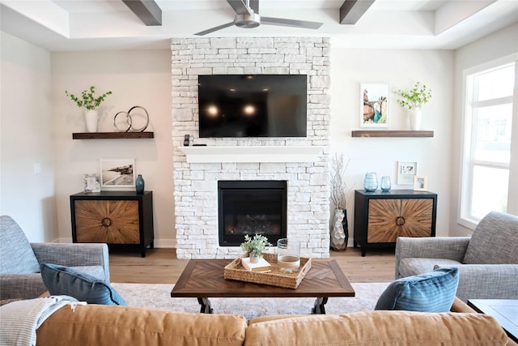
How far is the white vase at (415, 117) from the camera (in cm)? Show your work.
Edge pixels: (414, 107), (416, 130)
Physical span: about 29.7 cm
Span in the image = sqrt((416 - 414)^2 + (130 - 107)^2) = 23 px
Focal length: about 340 px
Depth = focal length * physical span / span in the image = 340 * 29.7 / 23 = 439.0 cm
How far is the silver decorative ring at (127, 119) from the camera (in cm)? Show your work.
Edge pixels: (122, 111), (122, 131)
Physical span: about 27.0 cm
Span in the image = 131 - 111 = 20 px
Depth = focal length * physical span / span in the image = 340 * 27.0 / 20 = 459.0 cm
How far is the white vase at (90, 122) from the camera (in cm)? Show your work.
Edge pixels: (91, 109), (92, 132)
Physical span: about 29.3 cm
Span in the image = sqrt((92 - 91)^2 + (132 - 109)^2) = 23 px
Depth = focal length * physical span / span in the image = 340 * 29.3 / 23 = 433.1 cm
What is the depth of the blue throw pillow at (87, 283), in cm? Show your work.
Edge pixels: (42, 280), (123, 298)
Physical span: about 35.7 cm
Span in the image = sqrt((123 - 42)^2 + (298 - 280)^2) = 83 px
Depth = focal length * physical span / span in the image = 340 * 35.7 / 83 = 146.2 cm
